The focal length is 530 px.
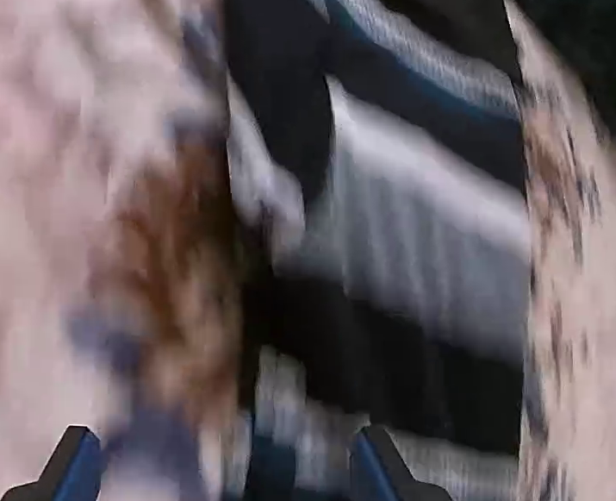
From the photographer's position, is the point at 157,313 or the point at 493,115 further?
the point at 493,115

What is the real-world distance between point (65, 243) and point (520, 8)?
599mm

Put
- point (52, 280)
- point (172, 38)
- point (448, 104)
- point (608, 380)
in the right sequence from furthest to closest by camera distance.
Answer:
point (608, 380) → point (448, 104) → point (172, 38) → point (52, 280)

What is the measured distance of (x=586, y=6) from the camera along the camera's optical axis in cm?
54.2

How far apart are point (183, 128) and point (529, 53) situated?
1.512 ft

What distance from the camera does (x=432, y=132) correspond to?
326mm

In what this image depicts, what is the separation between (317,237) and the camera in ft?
0.787

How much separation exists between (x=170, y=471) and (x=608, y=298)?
516 millimetres

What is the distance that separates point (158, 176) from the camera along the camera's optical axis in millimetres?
237

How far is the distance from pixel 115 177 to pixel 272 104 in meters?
0.087

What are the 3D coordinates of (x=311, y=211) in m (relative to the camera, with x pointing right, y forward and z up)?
(0.002, 0.244, 0.018)

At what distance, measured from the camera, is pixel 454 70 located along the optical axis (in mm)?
378

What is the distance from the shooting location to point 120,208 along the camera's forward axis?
0.723 ft

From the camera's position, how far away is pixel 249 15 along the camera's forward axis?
0.917 ft

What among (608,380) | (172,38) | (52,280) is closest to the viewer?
(52,280)

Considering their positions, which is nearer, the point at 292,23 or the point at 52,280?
the point at 52,280

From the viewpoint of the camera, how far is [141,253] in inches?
8.69

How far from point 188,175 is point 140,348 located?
3.44 inches

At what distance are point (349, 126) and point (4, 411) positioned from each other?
216mm

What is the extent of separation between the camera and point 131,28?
246 mm

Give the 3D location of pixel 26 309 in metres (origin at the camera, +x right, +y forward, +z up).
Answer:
(-0.108, 0.182, -0.022)

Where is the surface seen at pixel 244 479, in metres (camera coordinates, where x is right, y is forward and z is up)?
(-0.026, 0.218, -0.101)

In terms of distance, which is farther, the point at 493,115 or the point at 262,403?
the point at 493,115
